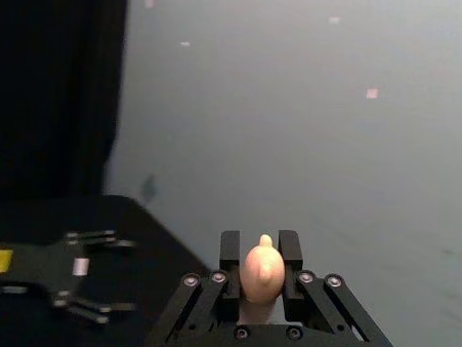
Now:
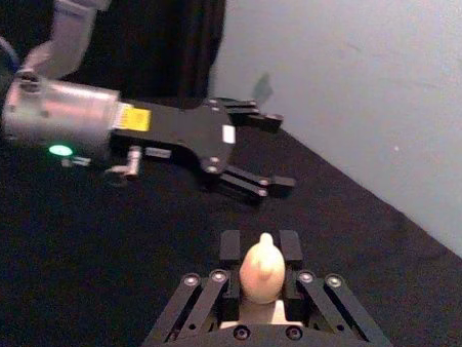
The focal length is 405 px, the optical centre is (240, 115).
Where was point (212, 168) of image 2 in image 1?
[59, 302]
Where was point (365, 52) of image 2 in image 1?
[226, 167]
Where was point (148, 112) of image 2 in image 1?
[9, 252]
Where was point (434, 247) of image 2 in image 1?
hidden
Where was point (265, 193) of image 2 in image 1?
[106, 320]
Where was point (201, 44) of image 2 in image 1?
[95, 143]
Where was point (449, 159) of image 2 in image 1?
hidden
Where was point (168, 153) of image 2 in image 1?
[24, 289]
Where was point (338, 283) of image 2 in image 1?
on the gripper
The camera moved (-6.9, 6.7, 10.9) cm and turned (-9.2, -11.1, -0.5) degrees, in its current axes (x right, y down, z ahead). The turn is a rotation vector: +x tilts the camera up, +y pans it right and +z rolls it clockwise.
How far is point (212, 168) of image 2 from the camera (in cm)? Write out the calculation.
In image 1: (59, 302)
Lens distortion: small
Without the rotation = (59, 302) rotated by (9.2, 11.1, 0.5) degrees = (153, 218)
Parallax in x = 153 - 212 = -59 px
Pixels from centre = 153 - 240 = -87 px
Depth = (focal length · move right - pixels from centre · move ahead) / parallax = (405 · (-6.9) - (-87) · 10.9) / (-59) = (-2794.5 - (-948.3)) / (-59) = -1846.2 / (-59) = 31.3 cm
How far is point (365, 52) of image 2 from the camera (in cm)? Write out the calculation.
In image 1: (226, 167)
Lens distortion: small
Without the rotation = (226, 167) rotated by (9.2, 11.1, 0.5) degrees = (305, 102)
Parallax in x = 305 - 365 = -60 px
Pixels from centre = 305 - 240 = 65 px
Depth = (focal length · move right - pixels from centre · move ahead) / parallax = (405 · (-6.9) - 65 · 10.9) / (-60) = (-2794.5 - 708.5) / (-60) = -3503 / (-60) = 58.4 cm
